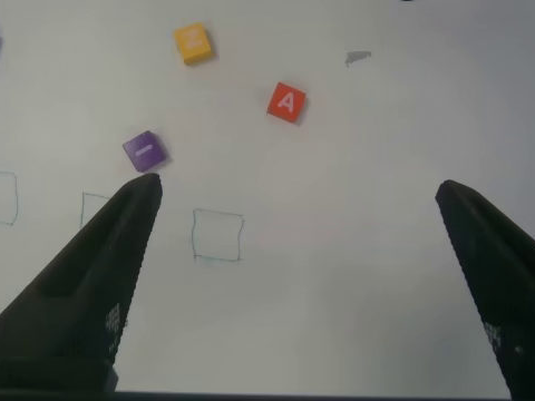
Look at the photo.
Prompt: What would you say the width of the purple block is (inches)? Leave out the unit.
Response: 1.2

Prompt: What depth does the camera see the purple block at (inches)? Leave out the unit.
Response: 13.6

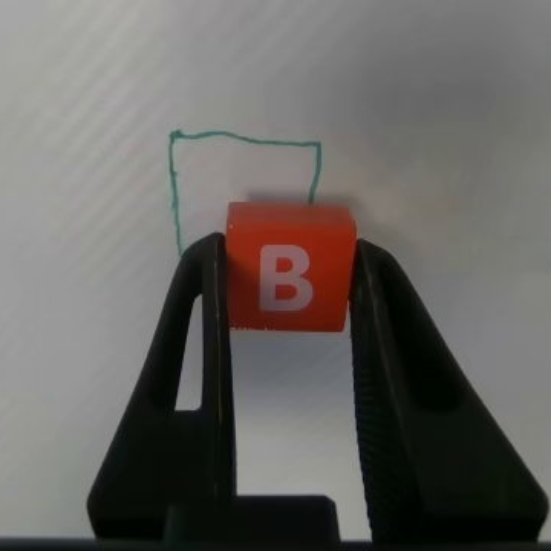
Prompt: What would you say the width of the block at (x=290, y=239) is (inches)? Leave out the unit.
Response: 1.1

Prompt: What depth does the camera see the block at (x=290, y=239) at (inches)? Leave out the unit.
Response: 4.5

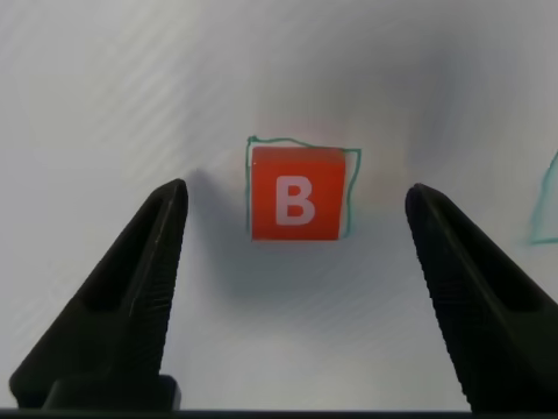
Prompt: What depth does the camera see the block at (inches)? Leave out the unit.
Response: 4.8

